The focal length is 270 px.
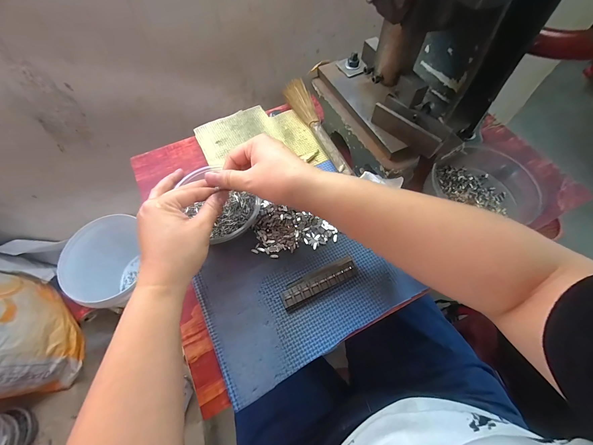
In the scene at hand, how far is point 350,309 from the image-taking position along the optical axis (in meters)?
0.319

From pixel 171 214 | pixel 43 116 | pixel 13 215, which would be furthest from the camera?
pixel 13 215

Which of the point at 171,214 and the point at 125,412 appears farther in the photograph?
the point at 171,214

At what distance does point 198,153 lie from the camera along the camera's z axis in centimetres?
45.0

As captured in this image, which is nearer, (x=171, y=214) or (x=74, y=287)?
(x=171, y=214)

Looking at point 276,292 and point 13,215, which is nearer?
point 276,292

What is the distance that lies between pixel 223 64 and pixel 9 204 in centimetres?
67.4

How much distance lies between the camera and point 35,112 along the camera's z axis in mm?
520

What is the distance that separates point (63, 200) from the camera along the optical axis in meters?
0.727

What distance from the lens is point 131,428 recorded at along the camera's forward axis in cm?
19.2

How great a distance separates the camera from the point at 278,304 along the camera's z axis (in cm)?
31.8

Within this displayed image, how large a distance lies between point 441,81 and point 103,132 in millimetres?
674

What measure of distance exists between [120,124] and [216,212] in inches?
19.23

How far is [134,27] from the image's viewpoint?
0.454 meters

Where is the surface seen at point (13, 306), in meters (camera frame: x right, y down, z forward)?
(-0.654, 0.194, 0.614)

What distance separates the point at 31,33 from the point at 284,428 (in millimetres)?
727

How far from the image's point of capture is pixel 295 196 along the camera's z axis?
0.258 metres

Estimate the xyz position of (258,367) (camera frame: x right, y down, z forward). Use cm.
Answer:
(-4.1, 15.7, 28.8)

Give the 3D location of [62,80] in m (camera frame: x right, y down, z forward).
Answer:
(-0.433, -0.262, 0.492)

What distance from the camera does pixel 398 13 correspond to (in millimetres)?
254

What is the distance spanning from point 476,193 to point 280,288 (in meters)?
0.318

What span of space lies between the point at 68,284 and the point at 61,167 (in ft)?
1.078

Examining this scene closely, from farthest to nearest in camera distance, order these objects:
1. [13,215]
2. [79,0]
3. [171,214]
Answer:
1. [13,215]
2. [79,0]
3. [171,214]
